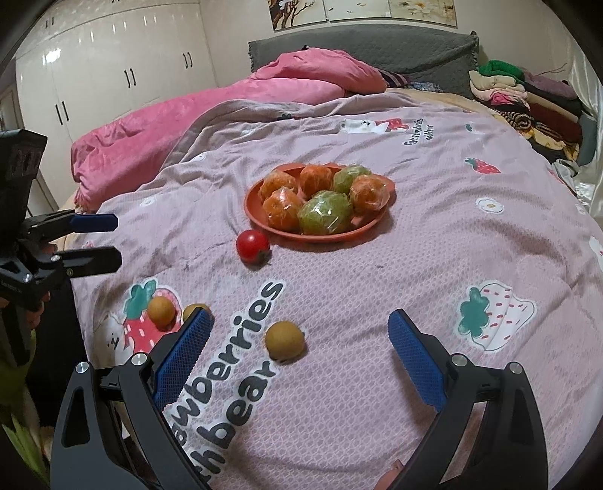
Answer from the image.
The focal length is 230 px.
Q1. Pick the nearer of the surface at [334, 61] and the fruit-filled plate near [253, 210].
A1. the fruit-filled plate near [253, 210]

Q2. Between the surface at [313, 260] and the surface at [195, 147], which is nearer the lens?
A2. the surface at [313, 260]

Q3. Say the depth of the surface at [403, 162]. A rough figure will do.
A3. approximately 0.29 m

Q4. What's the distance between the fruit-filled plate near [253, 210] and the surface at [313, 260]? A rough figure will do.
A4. approximately 0.10 m

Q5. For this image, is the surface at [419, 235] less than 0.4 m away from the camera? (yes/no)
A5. yes

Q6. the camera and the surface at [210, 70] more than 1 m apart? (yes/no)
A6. yes

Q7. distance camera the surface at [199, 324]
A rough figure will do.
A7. approximately 0.10 m

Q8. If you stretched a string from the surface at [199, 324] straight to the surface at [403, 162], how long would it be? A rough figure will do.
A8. approximately 0.32 m

